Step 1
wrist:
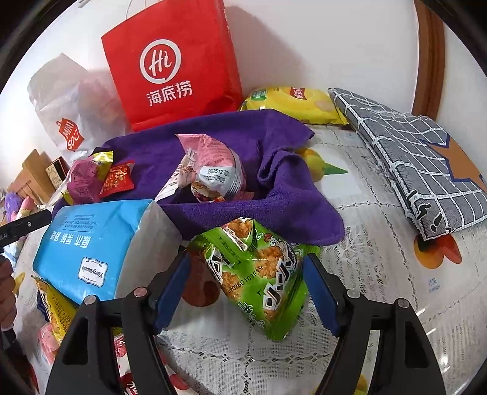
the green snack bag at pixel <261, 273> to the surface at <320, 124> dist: 0.282 metres
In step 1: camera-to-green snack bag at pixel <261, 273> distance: 0.094 metres
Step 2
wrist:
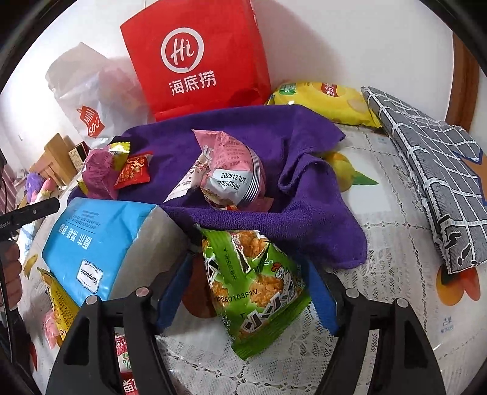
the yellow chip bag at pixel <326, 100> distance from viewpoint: 0.238 metres
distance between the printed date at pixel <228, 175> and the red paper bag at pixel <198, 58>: 0.234 metres
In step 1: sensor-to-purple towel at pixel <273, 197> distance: 0.128 metres
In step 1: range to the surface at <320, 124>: 0.280 metres
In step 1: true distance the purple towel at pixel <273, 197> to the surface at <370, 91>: 0.413 metres
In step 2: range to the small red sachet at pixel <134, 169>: 0.219 metres
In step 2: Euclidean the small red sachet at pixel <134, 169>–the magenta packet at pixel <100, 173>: 0.050 metres
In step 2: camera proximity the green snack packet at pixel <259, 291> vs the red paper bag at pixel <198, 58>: The green snack packet
